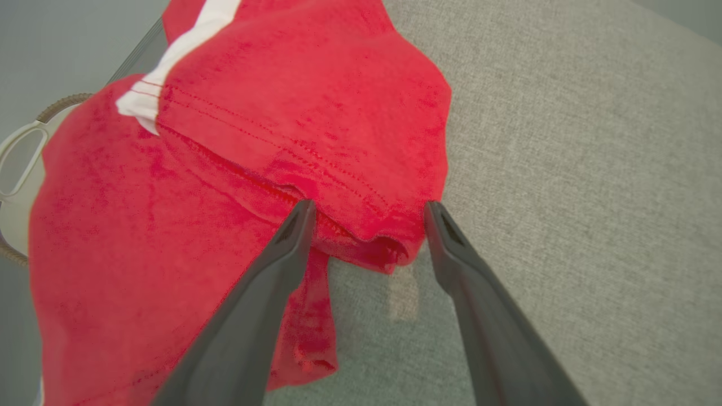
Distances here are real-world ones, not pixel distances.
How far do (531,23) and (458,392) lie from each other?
7.69 inches

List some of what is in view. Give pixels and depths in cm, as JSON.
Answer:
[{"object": "red garment", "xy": [254, 140], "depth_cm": 10.6}]

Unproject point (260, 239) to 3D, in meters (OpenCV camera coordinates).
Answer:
(-0.041, 0.019, 0.112)

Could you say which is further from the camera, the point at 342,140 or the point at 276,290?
the point at 342,140

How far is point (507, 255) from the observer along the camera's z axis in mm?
119

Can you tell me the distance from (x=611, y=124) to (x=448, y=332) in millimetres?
133

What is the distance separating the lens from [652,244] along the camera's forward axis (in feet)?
0.392

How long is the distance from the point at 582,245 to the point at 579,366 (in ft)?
0.163

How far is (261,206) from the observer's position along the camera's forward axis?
115mm

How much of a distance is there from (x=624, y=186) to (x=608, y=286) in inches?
1.94

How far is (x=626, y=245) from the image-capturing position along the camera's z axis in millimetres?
119

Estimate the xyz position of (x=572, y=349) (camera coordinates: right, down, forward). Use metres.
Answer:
(0.086, 0.063, 0.109)

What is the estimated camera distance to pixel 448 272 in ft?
0.265

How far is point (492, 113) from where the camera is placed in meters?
0.139

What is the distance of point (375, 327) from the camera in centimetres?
11.3

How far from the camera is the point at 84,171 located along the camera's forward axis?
4.85 inches

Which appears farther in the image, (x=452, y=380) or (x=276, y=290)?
(x=452, y=380)

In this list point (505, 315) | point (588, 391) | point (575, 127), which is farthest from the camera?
point (575, 127)
